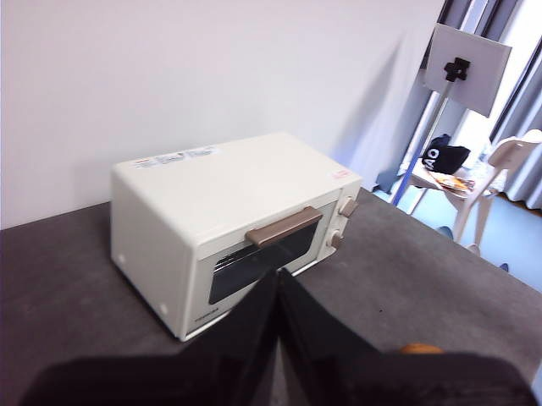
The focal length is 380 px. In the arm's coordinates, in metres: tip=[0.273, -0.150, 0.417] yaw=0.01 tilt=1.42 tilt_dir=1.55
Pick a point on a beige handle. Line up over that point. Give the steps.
Beige handle: pixel (264, 236)
Spot straight below the gripper: below the picture
Gap right in the picture ≈ 0.016 m
Gap up in the picture ≈ 0.322 m
Picture right, in the arm's axes = (cos(yaw), sin(yaw)) = (cos(0.01), sin(0.01)) = (1.000, 0.010)
Picture up, in the arm's axes = (-sin(yaw), cos(yaw)) = (-0.010, 1.000)
Move = gap right × picture right + gap up × picture up = 0.016 × (1.000, 0.010) + 0.322 × (-0.010, 1.000) = (0.013, 0.322) m
New position = tip + move = (0.273, -0.150) + (0.013, 0.322) = (0.286, 0.172) m
Distance to move = √(0.013² + 0.322²) = 0.322 m
Lined up to begin with (within 0.02 m)? 0.322 ≥ 0.02, so no
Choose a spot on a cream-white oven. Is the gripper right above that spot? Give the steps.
Cream-white oven: pixel (207, 217)
Spot straight below the gripper: below the picture
Gap right in the picture ≈ -0.059 m
Gap up in the picture ≈ 0.320 m
Picture right, in the arm's axes = (cos(yaw), sin(yaw)) = (cos(0.01), sin(0.01)) = (1.000, 0.010)
Picture up, in the arm's axes = (-sin(yaw), cos(yaw)) = (-0.010, 1.000)
Move = gap right × picture right + gap up × picture up = -0.059 × (1.000, 0.010) + 0.320 × (-0.010, 1.000) = (-0.062, 0.319) m
New position = tip + move = (0.273, -0.150) + (-0.062, 0.319) = (0.211, 0.169) m
Distance to move = √((-0.062)² + 0.319²) = 0.325 m
Lined up (within 0.02 m)? 0.325 ≥ 0.02, so no
